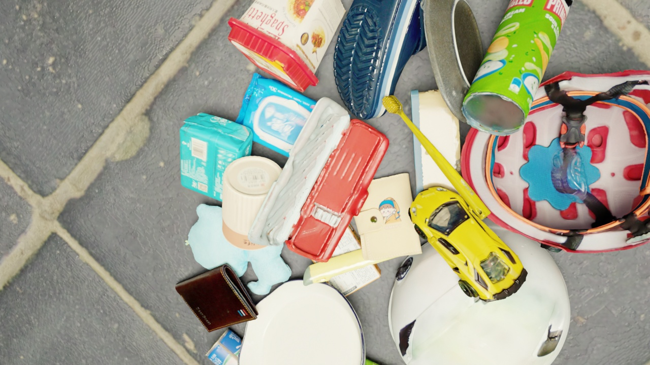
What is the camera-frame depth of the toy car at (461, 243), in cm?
54.5
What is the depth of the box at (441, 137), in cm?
61.7
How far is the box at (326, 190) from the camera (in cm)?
61.2
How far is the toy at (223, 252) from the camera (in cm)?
70.5
